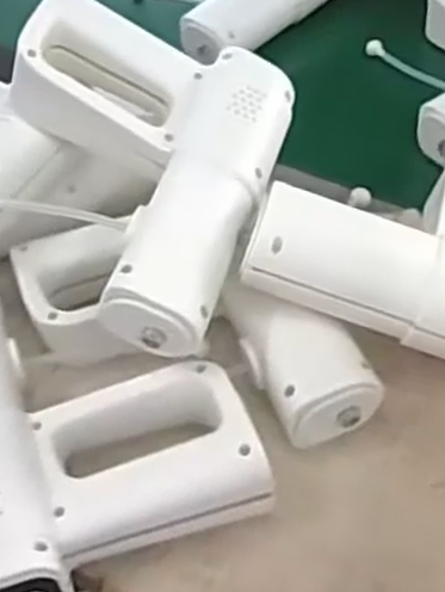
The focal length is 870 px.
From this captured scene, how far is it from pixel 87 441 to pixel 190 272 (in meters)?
0.122

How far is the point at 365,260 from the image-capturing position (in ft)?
1.645

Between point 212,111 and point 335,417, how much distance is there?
203 millimetres

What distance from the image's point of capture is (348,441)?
54.5 centimetres

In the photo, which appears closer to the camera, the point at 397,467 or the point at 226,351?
the point at 397,467

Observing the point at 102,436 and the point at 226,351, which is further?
the point at 226,351

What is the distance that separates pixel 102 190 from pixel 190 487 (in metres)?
0.244

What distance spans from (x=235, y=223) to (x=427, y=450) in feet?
0.587

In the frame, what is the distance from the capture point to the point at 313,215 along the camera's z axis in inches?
19.92

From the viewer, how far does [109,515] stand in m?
0.482

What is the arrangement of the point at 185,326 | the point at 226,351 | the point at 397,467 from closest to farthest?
the point at 185,326
the point at 397,467
the point at 226,351

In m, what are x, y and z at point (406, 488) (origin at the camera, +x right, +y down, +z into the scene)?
(0.108, 0.112, 0.526)

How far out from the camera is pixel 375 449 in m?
0.541

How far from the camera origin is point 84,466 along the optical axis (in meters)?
0.534

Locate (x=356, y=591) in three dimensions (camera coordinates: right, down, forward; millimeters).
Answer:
(73, 160, 495)

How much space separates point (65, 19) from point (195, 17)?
243 millimetres

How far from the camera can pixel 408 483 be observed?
0.528 metres

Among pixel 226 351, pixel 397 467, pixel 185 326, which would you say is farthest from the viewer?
pixel 226 351

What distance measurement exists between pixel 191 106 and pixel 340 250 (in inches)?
5.45

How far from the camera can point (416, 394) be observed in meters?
0.560

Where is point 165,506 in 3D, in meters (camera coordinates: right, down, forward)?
(-0.031, 0.113, 0.485)

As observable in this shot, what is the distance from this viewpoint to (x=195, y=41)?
77.8 cm

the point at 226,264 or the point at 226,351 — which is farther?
the point at 226,351
